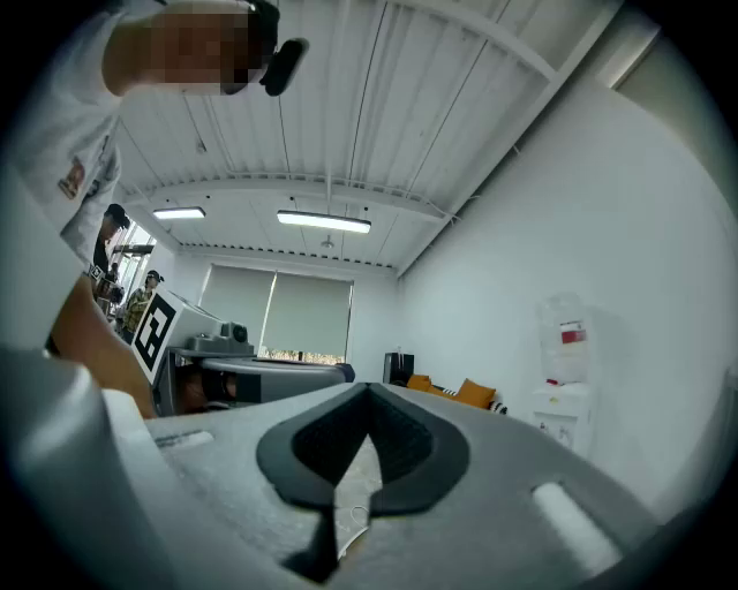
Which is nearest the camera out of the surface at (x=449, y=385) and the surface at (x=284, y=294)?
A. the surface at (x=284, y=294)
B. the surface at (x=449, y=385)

B. the surface at (x=449, y=385)

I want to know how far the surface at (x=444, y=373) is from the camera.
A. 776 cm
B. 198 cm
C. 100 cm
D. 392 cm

B. 198 cm

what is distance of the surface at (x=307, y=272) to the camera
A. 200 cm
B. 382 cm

B. 382 cm

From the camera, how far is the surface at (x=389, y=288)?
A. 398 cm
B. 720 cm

A. 398 cm

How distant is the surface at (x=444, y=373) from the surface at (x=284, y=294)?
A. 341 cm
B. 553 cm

A. 341 cm

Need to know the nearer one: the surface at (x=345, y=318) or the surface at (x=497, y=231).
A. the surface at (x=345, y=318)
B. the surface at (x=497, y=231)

B. the surface at (x=497, y=231)

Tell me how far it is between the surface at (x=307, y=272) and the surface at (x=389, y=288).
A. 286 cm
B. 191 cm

B. 191 cm

